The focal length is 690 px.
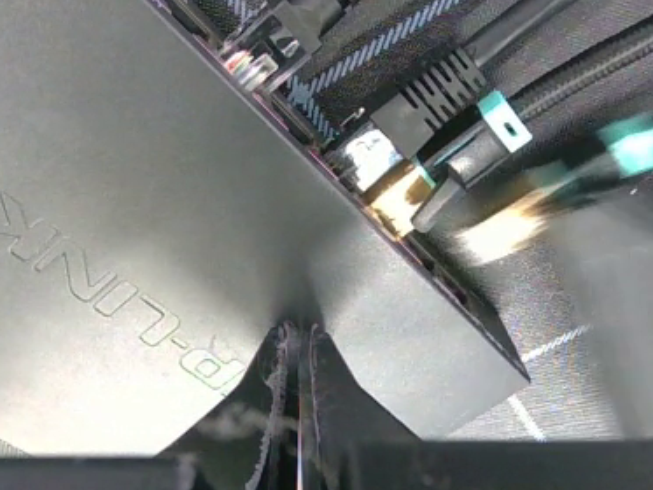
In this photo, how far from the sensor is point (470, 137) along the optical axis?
5.17 inches

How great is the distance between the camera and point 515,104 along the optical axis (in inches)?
5.42

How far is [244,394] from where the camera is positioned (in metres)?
0.105

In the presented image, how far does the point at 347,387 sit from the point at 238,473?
0.035 m

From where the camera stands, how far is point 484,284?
170mm

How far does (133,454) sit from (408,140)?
0.100 meters

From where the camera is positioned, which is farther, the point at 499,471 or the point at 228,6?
the point at 228,6

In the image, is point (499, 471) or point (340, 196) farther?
point (340, 196)

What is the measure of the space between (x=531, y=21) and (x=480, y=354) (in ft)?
0.235

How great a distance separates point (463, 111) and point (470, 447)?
108mm

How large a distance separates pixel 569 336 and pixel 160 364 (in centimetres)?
10.7

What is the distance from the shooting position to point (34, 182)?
0.395 feet

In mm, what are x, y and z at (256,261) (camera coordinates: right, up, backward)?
(-14, -3, -136)

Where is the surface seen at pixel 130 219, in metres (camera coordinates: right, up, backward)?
(-0.036, 0.005, -0.127)

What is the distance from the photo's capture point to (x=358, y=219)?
134 millimetres

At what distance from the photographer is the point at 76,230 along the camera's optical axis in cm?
12.7

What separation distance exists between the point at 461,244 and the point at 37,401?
0.101m

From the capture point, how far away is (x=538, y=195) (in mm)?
146

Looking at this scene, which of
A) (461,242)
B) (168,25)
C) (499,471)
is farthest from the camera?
(461,242)

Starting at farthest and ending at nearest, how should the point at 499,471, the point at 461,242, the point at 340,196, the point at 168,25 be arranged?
the point at 461,242
the point at 340,196
the point at 168,25
the point at 499,471

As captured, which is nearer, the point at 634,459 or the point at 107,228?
the point at 634,459

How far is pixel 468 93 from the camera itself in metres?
0.132

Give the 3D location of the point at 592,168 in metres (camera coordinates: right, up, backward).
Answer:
(0.055, 0.016, -0.144)
